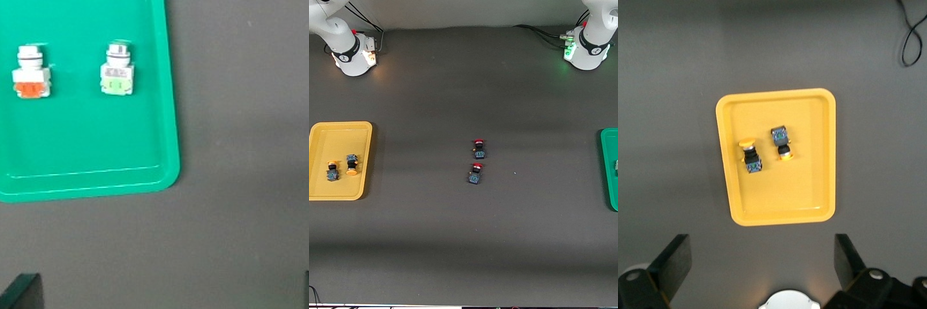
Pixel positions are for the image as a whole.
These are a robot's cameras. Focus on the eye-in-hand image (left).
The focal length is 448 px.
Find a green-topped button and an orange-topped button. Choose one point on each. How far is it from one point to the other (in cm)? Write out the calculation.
Green-topped button: pixel (118, 68), depth: about 54.3 cm
Orange-topped button: pixel (30, 73), depth: about 54.3 cm
Offset across the image: about 10.7 cm
Depth offset = 54.3 - 54.3 = 0.0 cm
Straight-line distance = sqrt(offset across the image^2 + depth offset^2) = sqrt(10.7^2 + 0.0^2) = 10.7 cm
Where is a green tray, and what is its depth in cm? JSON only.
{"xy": [160, 25], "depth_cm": 53.2}
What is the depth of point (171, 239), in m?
0.64
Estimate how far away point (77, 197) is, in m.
0.60
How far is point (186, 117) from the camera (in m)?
0.59
